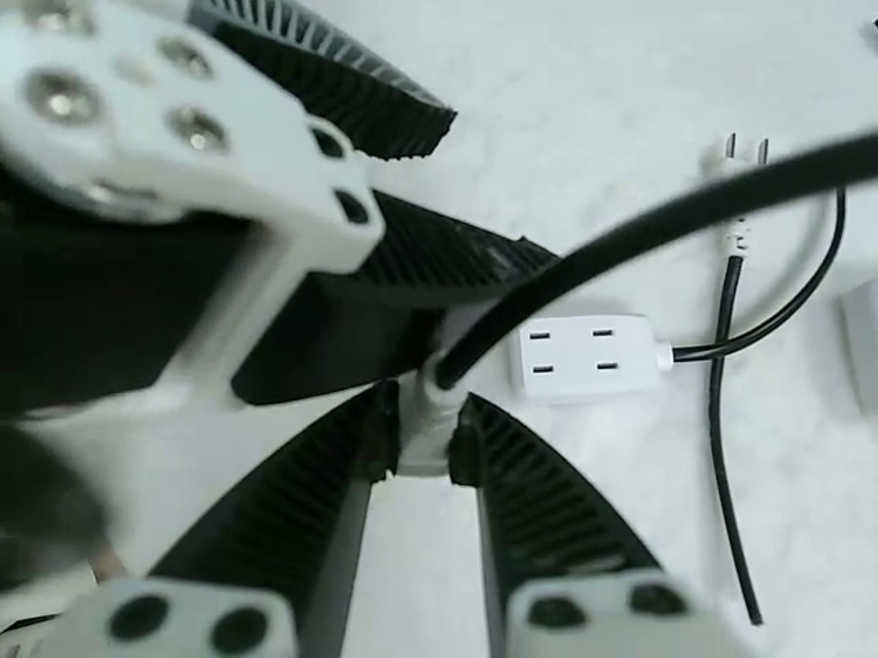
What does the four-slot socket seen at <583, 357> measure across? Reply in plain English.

The four-slot socket seen at <583, 357> measures 2.9 cm across.

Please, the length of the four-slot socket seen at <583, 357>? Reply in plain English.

A ruler laid along the four-slot socket seen at <583, 357> would read about 5.7 cm.

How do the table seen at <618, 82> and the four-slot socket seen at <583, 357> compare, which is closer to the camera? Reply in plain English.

Between the table seen at <618, 82> and the four-slot socket seen at <583, 357>, the one more in the foreground is the four-slot socket.

